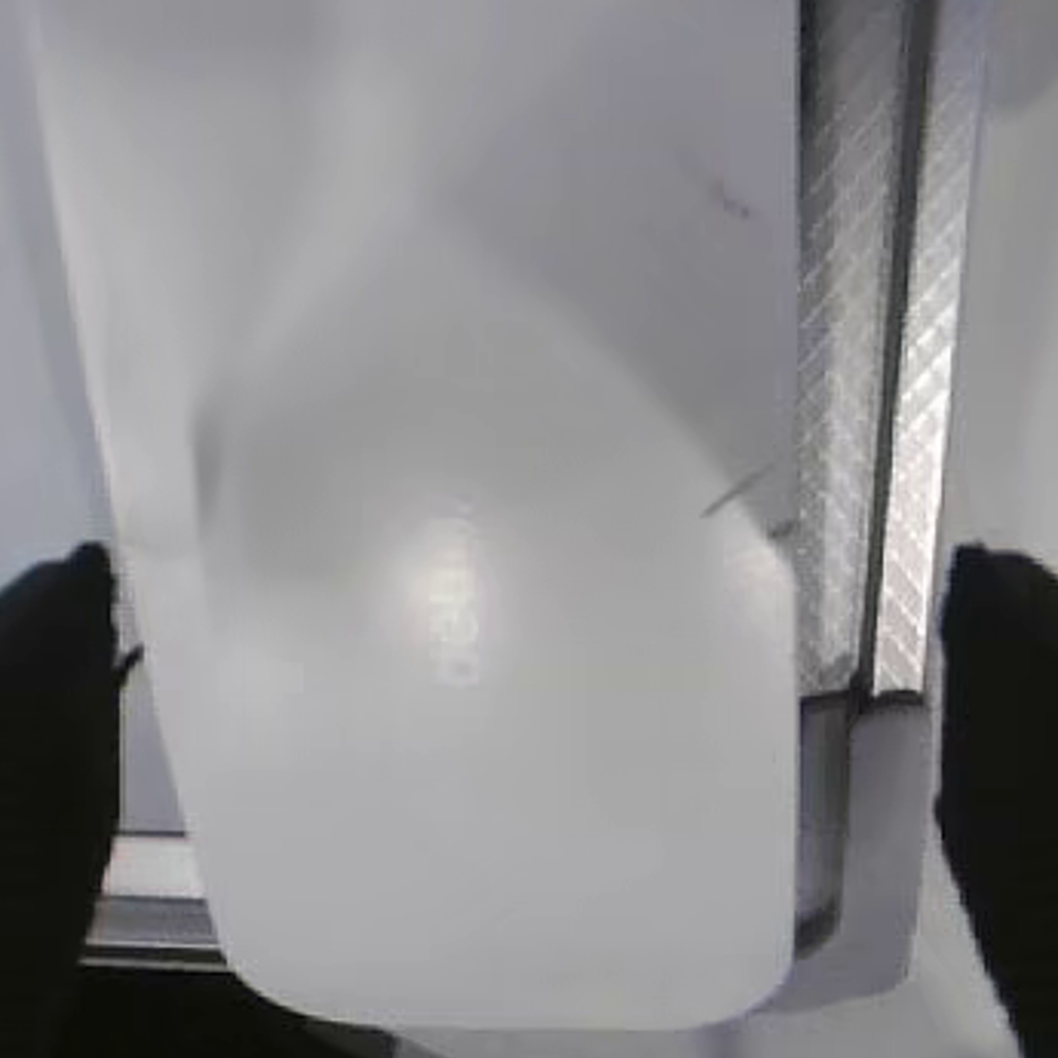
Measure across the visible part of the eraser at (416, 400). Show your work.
Actual size ≈ 6.0 cm
Opposite edges: (98, 402), (791, 399)
Apparent size = √((791 − 98)² + (402 − 399)²) = 693 px
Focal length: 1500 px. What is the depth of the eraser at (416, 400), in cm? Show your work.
Distance = focal length × actual size ÷ apparent size = 1500 × 6.0 ÷ 693 = 13.0 cm
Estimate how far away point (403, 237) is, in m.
0.123
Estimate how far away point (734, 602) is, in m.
0.133
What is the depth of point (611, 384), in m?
0.126
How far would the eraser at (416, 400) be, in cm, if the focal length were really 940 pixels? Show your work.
Distance = focal length × actual size ÷ apparent size = 940 × 6.0 ÷ 693 = 8.1 cm
